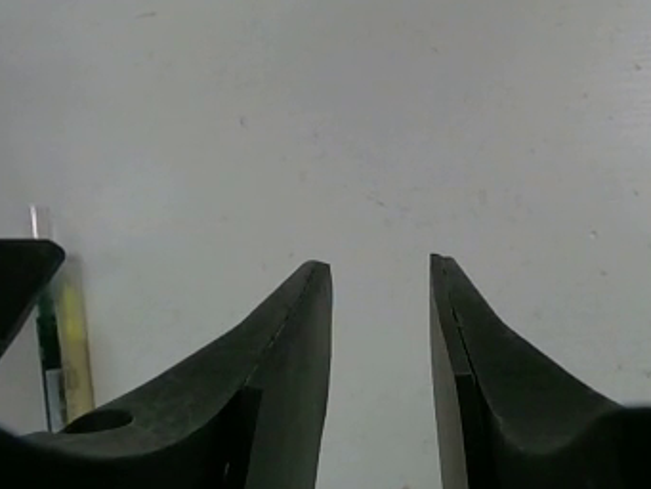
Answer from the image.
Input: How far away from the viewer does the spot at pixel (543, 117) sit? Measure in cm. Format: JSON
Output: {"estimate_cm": 27.9}
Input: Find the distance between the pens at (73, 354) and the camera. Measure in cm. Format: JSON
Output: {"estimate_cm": 38.1}
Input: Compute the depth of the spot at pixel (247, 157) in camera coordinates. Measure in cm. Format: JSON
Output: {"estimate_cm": 34.3}
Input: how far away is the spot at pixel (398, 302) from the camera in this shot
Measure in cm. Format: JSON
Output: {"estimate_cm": 30.7}
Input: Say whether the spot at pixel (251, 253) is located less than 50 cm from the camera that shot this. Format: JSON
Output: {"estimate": true}
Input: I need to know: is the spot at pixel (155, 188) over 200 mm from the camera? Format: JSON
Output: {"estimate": true}
